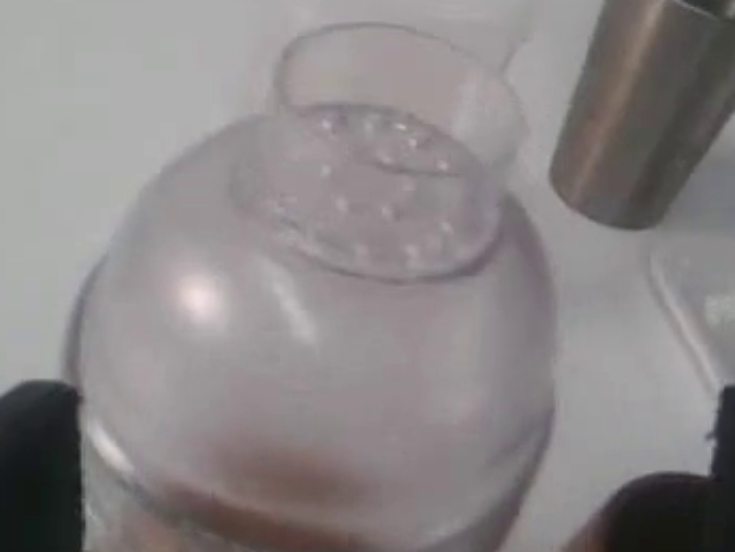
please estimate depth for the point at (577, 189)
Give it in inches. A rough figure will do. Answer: 19 inches, roughly.
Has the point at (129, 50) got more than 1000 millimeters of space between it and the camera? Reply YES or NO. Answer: NO
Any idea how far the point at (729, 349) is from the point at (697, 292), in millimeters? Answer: Around 32 millimeters, point to point.
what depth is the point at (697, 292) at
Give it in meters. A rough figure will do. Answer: Depth: 0.47 meters.
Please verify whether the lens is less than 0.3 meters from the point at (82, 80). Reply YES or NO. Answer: NO
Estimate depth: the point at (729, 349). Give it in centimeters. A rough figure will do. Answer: Looks like 45 centimeters.
